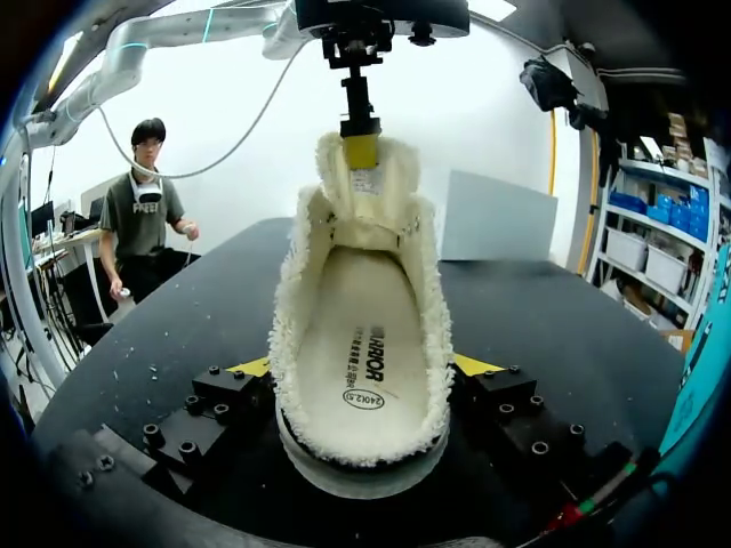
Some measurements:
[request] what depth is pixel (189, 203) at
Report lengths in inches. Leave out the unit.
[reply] 47.6
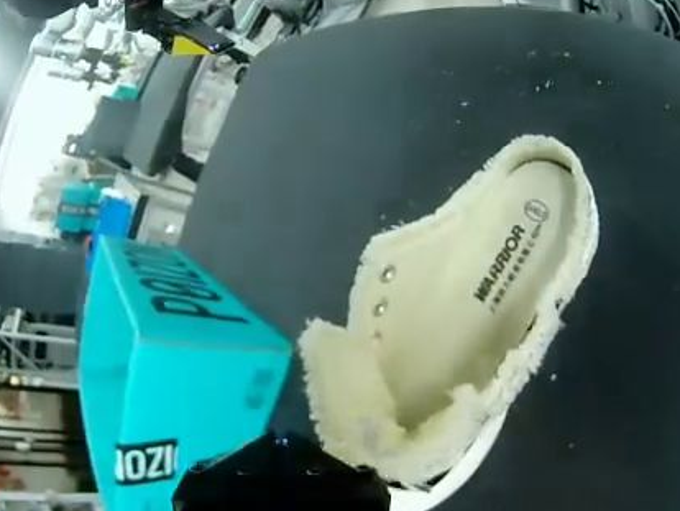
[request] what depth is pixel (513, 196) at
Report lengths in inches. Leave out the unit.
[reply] 7.4
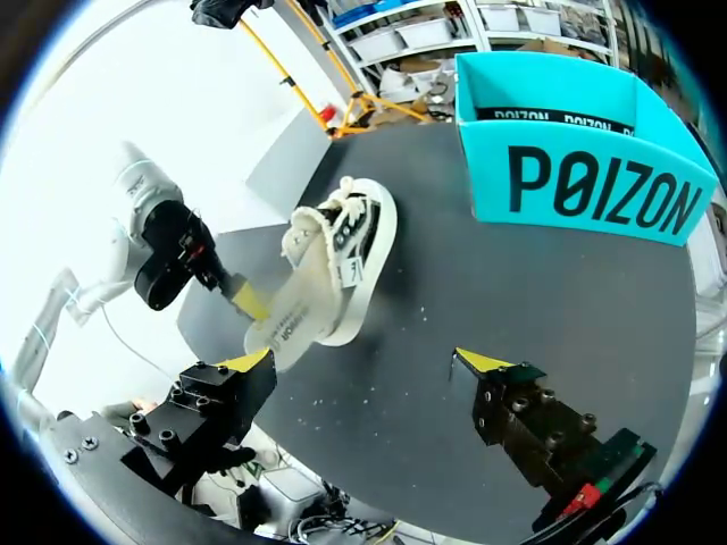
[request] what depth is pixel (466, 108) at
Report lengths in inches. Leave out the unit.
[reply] 9.4
